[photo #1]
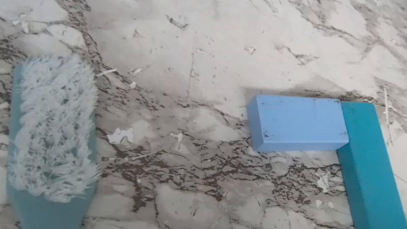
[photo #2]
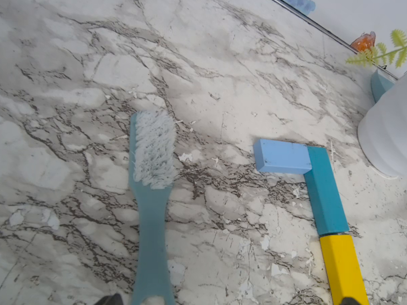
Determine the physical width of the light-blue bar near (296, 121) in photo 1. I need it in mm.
Close to 31 mm.

